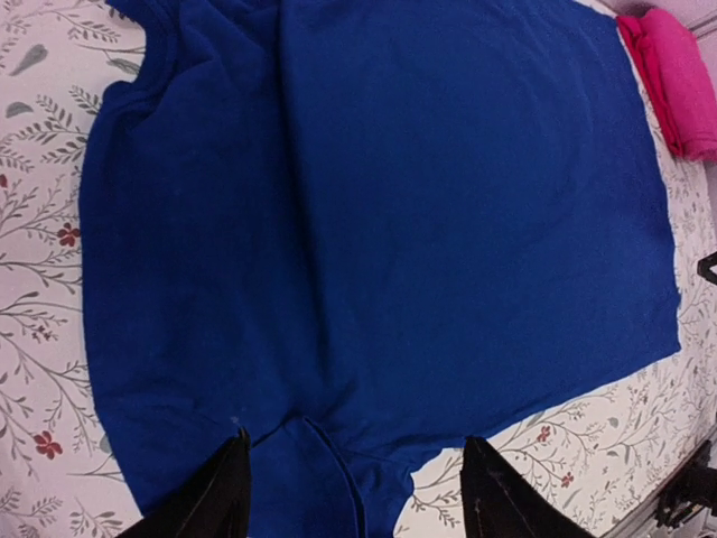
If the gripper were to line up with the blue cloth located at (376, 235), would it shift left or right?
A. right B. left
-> A
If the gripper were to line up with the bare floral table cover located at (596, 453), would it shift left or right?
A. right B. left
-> A
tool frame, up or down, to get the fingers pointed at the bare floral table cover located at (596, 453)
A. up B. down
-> B
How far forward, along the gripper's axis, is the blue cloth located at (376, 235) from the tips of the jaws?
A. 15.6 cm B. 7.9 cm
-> A
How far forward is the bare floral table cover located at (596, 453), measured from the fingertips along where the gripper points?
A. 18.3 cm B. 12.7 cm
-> B
